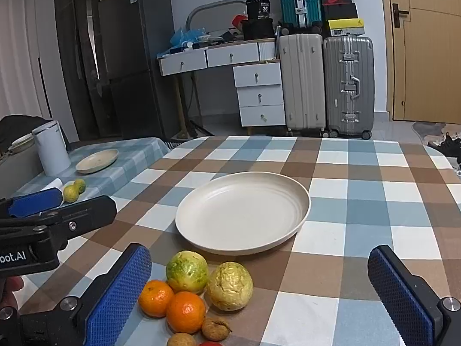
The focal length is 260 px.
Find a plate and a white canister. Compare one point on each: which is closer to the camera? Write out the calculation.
Plate: pixel (241, 214), depth: about 40.9 cm
White canister: pixel (48, 136), depth: about 90.3 cm
Compare the depths: 40.9 < 90.3
Answer: plate
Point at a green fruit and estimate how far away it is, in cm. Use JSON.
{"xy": [186, 270], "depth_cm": 26.1}
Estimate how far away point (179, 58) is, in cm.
194.6
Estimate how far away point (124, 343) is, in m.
0.213
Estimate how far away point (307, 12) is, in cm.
162.0
